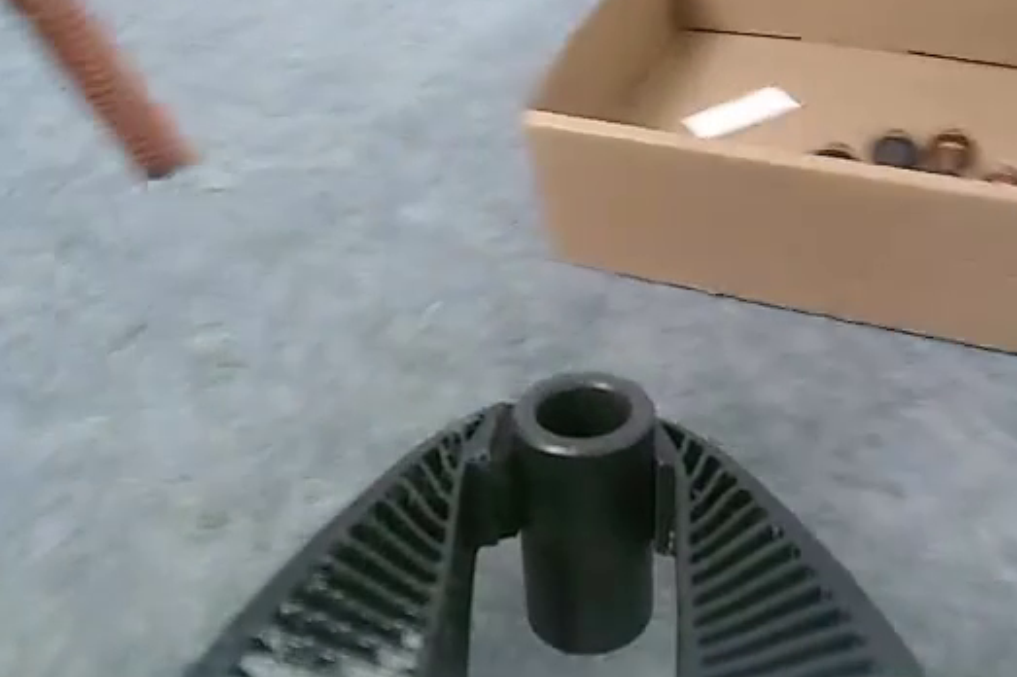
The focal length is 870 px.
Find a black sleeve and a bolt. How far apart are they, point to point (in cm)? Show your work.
Black sleeve: pixel (586, 526), depth ≈ 12.3 cm
Bolt: pixel (80, 41), depth ≈ 11.5 cm
Gap in the image plane ≈ 9.3 cm
Depth gap = 12.3 - 11.5 = 0.8 cm
Straight-line distance = √(gap in the image plane² + depth gap²) = √(9.3² + 0.8²) = 9.3 cm
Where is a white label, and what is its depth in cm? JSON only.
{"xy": [741, 113], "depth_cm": 40.7}
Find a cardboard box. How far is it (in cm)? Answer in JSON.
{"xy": [809, 240], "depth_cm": 29.6}
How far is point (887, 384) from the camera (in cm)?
29.9
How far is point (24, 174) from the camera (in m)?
0.41
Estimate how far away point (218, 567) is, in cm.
26.4
